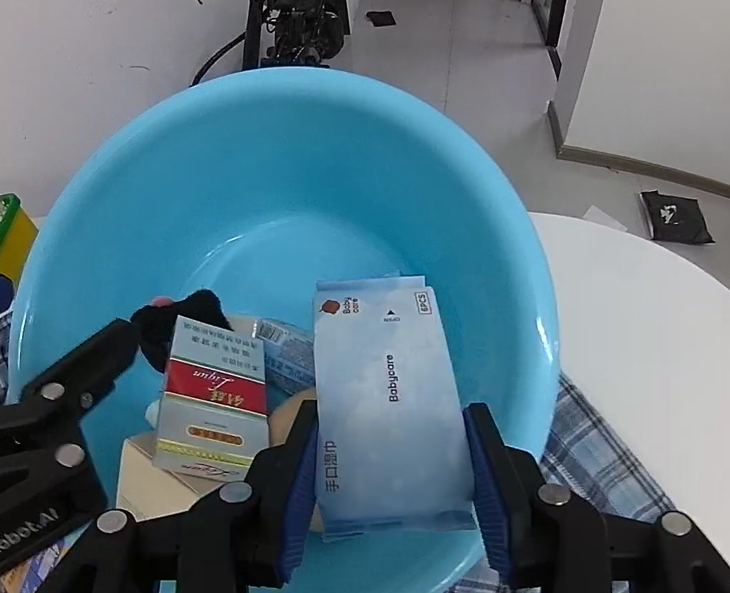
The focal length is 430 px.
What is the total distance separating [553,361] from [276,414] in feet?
0.45

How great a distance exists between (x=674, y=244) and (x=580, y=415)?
1.35 metres

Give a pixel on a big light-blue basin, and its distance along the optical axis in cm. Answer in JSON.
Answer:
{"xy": [289, 154], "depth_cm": 25.3}

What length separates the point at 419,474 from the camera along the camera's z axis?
0.10 metres

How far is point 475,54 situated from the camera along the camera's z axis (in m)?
1.87

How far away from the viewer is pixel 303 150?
24.9cm

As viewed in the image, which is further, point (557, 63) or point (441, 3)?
point (441, 3)

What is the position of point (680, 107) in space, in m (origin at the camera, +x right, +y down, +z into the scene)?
(1.082, -0.673, 1.062)

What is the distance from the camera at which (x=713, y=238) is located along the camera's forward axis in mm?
1176

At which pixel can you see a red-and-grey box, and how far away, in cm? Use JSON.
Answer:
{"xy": [216, 388], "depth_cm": 20.3}

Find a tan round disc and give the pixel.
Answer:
[292, 416]

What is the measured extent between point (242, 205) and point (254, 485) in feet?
0.78

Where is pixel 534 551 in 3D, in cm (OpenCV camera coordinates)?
(3.0, 4.5, 6.1)

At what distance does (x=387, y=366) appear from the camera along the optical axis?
0.380 feet

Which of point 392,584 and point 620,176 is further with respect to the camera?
point 620,176

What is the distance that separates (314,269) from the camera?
0.29m

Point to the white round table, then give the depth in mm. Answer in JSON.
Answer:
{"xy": [668, 340], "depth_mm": 296}

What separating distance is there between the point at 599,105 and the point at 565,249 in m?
1.22

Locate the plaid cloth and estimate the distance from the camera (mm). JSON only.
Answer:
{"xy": [599, 464], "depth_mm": 225}

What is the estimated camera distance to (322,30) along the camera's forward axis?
68.50 inches

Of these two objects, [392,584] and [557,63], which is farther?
[557,63]

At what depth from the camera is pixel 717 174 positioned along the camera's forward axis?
4.006 ft
